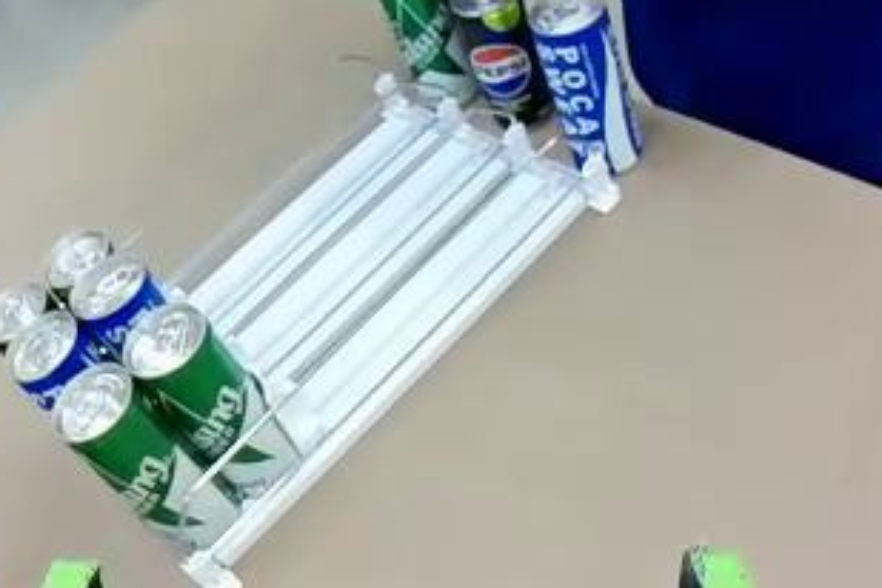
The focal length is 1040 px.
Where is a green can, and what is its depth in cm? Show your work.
Pixel: (178, 361)
Edges: (175, 426), (245, 371)
Size in pixels = sqrt((245 - 175)^2 + (426 - 371)^2) = 89 px
Actual size ≈ 5.0 cm
Depth = focal length * actual size / size in pixels = 1040 * 5.0 / 89 = 58.4 cm
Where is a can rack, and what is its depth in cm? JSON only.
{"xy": [375, 252], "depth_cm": 74.8}
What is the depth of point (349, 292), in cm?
72.8
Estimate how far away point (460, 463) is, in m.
0.61
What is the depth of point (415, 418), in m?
0.64
